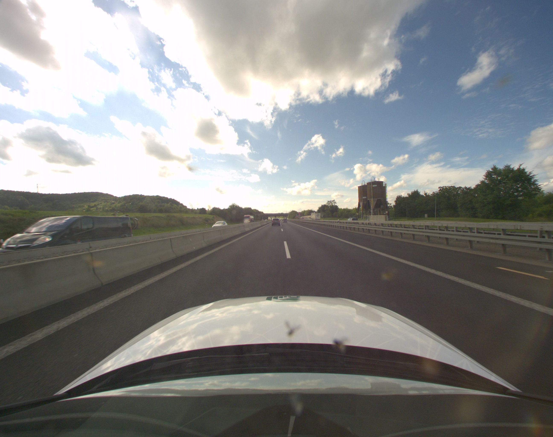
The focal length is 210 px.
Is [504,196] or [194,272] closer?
[194,272]

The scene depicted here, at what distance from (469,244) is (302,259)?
387 inches

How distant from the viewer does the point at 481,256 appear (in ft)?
24.8

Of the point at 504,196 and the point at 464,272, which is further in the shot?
the point at 504,196

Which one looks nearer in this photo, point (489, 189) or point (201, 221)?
point (489, 189)

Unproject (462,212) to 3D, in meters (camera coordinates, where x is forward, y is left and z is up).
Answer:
(55.70, -49.01, 1.29)

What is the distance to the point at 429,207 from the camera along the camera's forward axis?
6895 centimetres

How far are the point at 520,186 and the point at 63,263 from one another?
2586 inches

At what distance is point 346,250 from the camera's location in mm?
9619

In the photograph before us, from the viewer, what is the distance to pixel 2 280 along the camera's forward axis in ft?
10.8

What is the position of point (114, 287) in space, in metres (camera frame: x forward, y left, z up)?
(4.78, 3.84, -1.60)

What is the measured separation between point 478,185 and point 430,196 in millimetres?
23292

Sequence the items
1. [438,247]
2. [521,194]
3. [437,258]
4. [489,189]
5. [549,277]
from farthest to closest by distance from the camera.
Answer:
[489,189], [521,194], [438,247], [437,258], [549,277]

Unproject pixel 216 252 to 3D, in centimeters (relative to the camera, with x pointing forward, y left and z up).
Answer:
(964, 300, -160)

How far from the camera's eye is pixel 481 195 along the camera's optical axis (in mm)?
49485

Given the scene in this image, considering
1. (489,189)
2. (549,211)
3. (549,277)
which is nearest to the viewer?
(549,277)

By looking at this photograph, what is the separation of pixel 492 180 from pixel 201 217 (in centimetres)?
7728

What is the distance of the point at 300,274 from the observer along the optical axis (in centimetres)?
566

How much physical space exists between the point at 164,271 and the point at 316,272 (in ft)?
14.7

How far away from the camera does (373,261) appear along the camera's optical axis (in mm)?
7141

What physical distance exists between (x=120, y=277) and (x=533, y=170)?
65.6 m

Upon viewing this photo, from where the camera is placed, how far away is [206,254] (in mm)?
9046

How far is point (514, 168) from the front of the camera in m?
43.8
